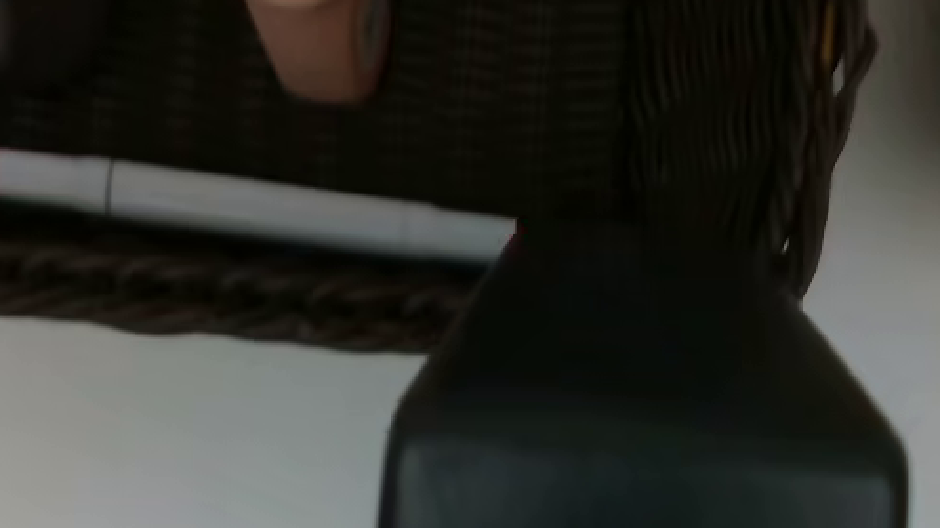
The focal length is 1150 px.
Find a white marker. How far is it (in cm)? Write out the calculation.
Position in the image: (142, 193)
Edges: (239, 236), (247, 179)
Apparent size = sqrt((247 - 239)^2 + (236 - 179)^2) = 58 px
Actual size ≈ 1.6 cm
Depth = focal length * actual size / apparent size = 1150 * 1.6 / 58 = 31.7 cm
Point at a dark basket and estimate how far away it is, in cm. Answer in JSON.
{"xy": [662, 86], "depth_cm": 32.9}
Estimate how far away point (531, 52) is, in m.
0.340
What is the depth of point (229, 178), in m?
0.323
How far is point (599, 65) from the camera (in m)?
0.343
